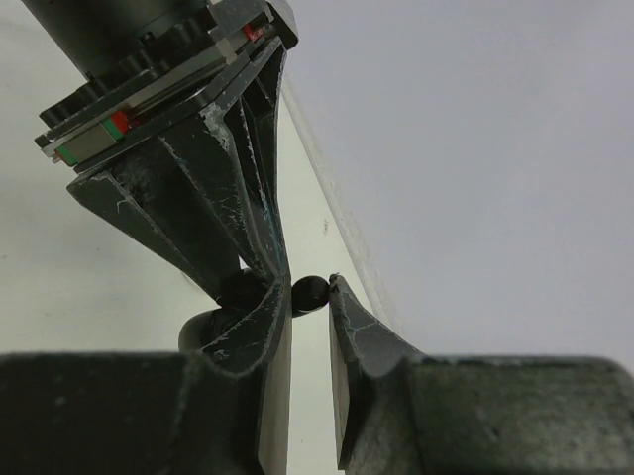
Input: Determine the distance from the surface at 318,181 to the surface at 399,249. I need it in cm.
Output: around 16.4 centimetres
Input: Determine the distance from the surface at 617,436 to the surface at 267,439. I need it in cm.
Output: around 5.2 centimetres
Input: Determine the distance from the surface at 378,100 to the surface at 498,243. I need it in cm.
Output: around 25.5 centimetres
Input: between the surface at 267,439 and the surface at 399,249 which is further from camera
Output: the surface at 399,249
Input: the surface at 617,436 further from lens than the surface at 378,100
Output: no
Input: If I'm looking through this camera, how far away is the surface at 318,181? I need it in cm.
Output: around 60.4 centimetres
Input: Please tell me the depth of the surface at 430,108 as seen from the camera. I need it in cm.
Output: around 51.1 centimetres
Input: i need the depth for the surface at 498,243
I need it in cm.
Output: around 48.6 centimetres
